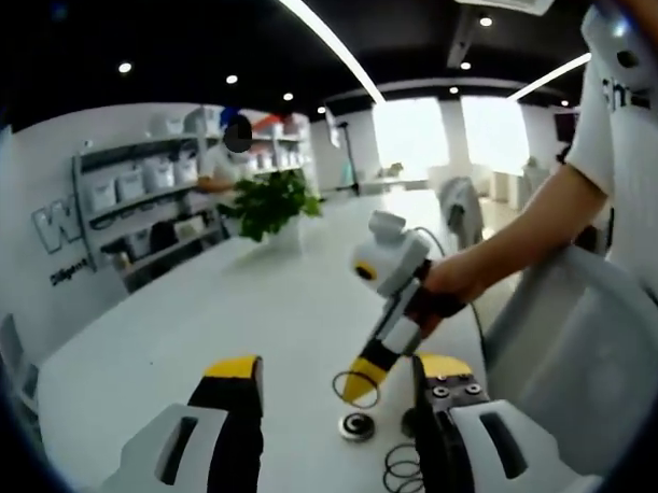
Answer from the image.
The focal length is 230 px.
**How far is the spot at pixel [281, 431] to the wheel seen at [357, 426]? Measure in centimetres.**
About 9.6 cm.

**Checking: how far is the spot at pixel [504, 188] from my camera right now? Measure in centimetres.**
Its depth is about 346.8 cm.

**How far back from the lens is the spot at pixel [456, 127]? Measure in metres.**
Somewhere near 3.914 m.

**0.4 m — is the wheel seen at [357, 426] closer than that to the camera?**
Yes

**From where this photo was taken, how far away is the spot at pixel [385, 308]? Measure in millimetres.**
255 mm or so.

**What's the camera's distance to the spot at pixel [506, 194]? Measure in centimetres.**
Its depth is about 347.5 cm.

